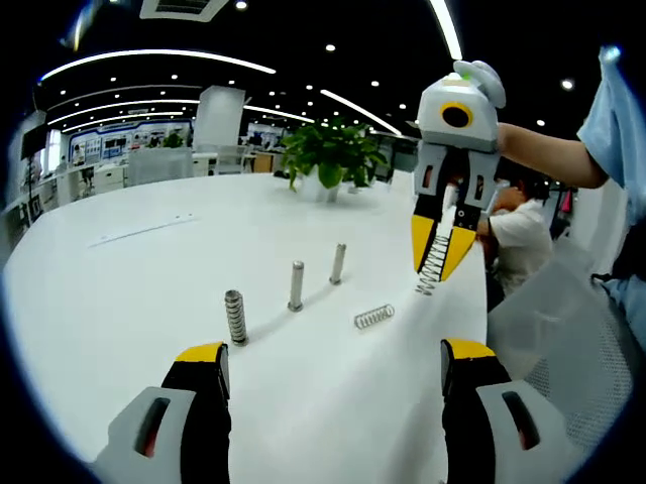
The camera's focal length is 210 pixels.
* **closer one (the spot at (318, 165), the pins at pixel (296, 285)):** The pins at pixel (296, 285)
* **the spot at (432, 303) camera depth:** 28.8 cm
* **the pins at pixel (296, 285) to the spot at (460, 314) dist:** 24.4 cm
